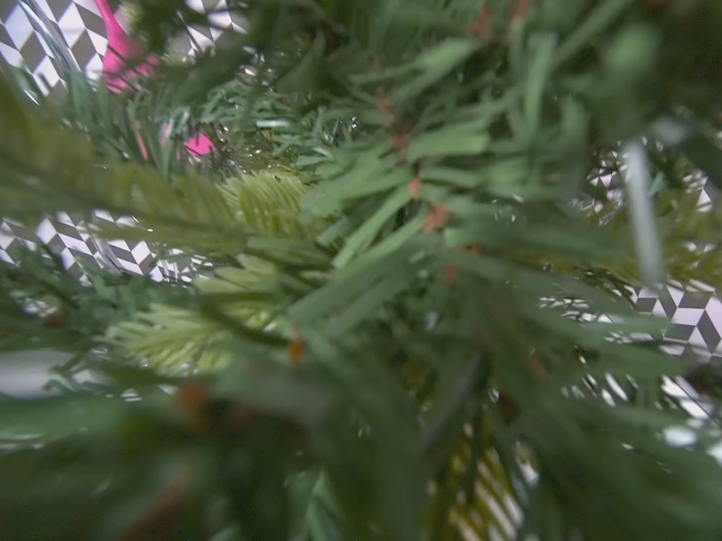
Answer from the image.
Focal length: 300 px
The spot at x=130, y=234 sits 3.8 inches from the camera.
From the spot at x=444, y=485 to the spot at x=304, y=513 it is 1.2 inches.
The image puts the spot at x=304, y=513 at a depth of 2.4 inches.
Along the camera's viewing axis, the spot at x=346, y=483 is 2.3 inches out.
